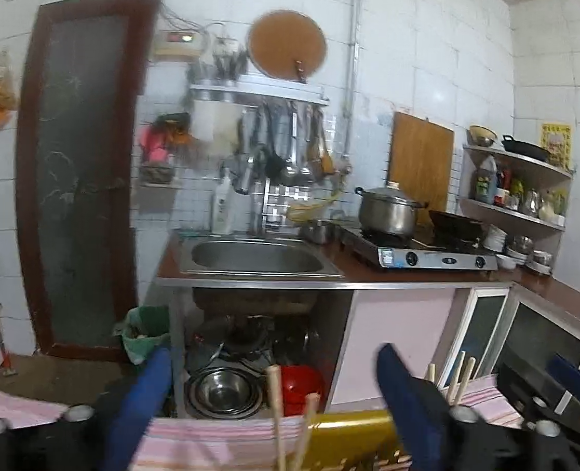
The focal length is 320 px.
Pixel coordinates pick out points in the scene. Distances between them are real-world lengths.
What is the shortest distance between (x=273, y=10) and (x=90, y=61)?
2.819 feet

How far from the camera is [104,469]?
55 millimetres

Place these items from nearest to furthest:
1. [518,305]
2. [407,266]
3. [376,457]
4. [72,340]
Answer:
[376,457]
[407,266]
[518,305]
[72,340]

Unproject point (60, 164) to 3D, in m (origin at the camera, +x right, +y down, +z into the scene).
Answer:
(-1.023, -0.351, 1.156)

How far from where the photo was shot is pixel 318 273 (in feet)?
3.31

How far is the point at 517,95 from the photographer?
1696 mm

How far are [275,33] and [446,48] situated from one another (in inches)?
41.05

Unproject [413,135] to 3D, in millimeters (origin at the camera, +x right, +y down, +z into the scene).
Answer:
(649, -532, 1547)

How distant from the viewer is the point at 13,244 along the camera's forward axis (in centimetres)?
114.0

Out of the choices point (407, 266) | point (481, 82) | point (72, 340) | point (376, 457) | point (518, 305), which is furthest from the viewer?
point (481, 82)

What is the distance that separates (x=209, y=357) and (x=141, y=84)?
1.21 metres

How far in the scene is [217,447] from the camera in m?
0.32

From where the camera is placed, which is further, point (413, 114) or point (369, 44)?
point (413, 114)

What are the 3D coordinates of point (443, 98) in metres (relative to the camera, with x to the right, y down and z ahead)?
(0.879, -0.797, 1.574)

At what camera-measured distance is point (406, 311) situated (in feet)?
3.78

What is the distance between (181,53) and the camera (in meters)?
1.15

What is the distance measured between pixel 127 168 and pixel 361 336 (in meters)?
1.17

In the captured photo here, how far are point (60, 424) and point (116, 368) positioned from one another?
168.7cm

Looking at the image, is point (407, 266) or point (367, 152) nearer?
point (407, 266)

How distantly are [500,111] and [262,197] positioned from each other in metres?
1.74

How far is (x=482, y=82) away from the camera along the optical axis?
1.63 metres

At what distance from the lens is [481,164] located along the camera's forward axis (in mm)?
1623

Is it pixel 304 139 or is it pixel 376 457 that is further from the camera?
pixel 304 139
